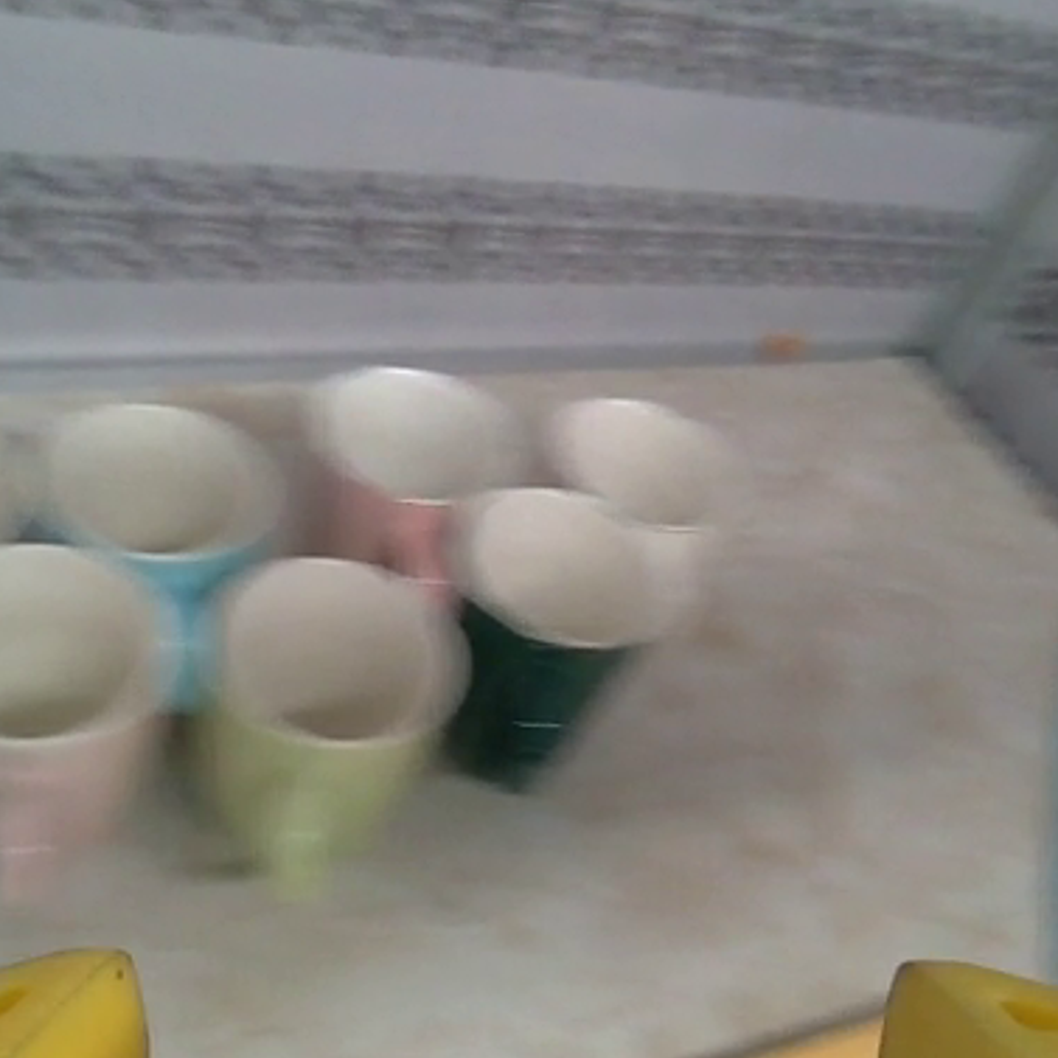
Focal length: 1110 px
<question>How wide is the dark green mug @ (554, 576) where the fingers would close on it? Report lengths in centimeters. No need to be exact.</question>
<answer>Looks like 7cm.</answer>
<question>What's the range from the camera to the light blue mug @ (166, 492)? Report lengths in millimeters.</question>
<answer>Somewhere near 437mm.</answer>
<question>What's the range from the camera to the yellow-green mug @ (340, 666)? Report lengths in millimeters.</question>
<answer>408mm or so.</answer>
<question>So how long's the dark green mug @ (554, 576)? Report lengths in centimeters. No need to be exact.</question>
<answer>Maybe 11cm.</answer>
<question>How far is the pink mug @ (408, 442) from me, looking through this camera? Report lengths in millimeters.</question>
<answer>Roughly 474mm.</answer>
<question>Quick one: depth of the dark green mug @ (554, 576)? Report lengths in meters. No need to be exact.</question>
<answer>Somewhere near 0.45m.</answer>
